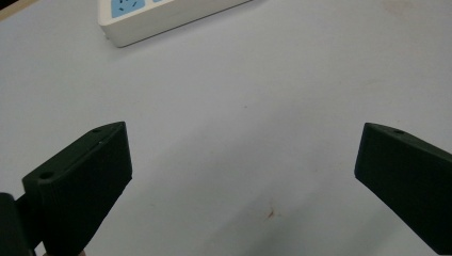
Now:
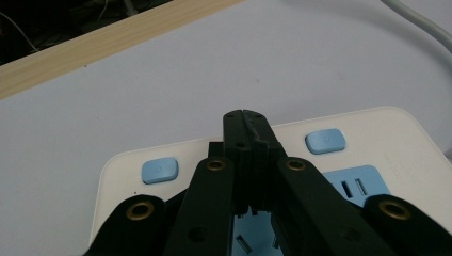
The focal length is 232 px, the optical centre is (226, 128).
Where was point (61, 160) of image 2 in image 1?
[75, 18]
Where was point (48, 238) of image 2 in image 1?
[77, 42]
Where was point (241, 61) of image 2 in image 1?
out of view
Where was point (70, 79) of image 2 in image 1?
out of view
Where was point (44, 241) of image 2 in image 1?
[76, 43]
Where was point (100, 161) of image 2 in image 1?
[97, 12]
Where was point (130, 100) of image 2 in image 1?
out of view
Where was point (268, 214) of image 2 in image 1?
out of view
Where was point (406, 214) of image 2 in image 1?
on the gripper
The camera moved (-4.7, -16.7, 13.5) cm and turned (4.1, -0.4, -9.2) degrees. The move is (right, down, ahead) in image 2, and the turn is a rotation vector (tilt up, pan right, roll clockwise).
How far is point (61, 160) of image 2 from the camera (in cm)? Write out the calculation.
In image 1: (75, 18)
Lens distortion: small
Without the rotation = (75, 18) rotated by (-4.1, 0.4, 9.2) degrees = (100, 17)
Disparity in y = 17 - 160 = -143 px
Pixels from centre = 17 - 128 = -111 px
Depth = (focal length * move down - pixels from centre * move ahead) / disparity = (232 * (-16.7) - (-111) * 13.5) / (-143) = (-3874.4 - (-1498.5)) / (-143) = -2375.9 / (-143) = 16.6 cm
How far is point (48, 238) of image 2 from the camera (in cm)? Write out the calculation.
In image 1: (77, 42)
Lens distortion: small
Without the rotation = (77, 42) rotated by (-4.1, 0.4, 9.2) degrees = (97, 39)
Disparity in y = 39 - 238 = -199 px
Pixels from centre = 39 - 128 = -89 px
Depth = (focal length * move down - pixels from centre * move ahead) / disparity = (232 * (-16.7) - (-89) * 13.5) / (-199) = (-3874.4 - (-1201.5)) / (-199) = -2672.9 / (-199) = 13.4 cm
